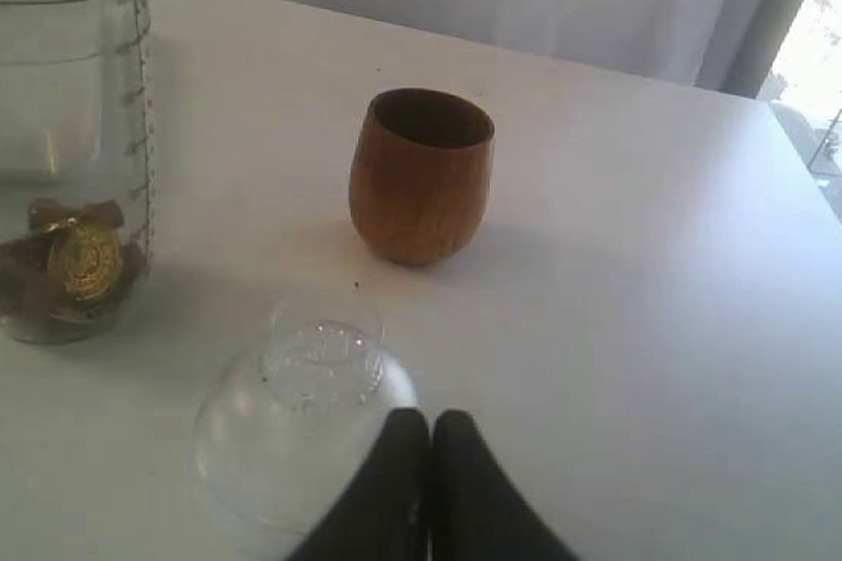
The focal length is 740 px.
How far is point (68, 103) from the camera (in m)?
0.259
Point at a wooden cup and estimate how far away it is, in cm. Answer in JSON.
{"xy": [422, 159], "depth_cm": 36.5}
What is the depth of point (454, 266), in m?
0.427
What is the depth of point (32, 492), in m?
0.274
